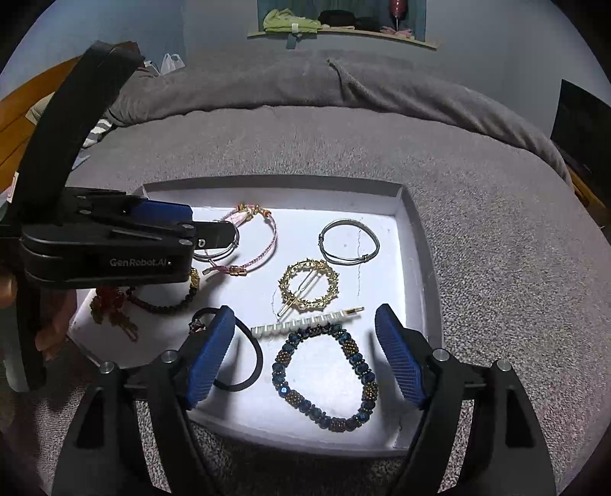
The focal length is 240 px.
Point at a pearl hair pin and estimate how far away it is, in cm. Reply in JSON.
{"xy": [272, 329], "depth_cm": 13.9}
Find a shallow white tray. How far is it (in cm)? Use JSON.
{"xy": [255, 416], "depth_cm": 10.3}
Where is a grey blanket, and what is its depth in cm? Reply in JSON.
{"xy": [257, 78], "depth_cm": 50.4}
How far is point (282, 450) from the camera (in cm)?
8.9
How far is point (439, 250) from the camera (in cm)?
17.6
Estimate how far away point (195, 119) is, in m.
0.50
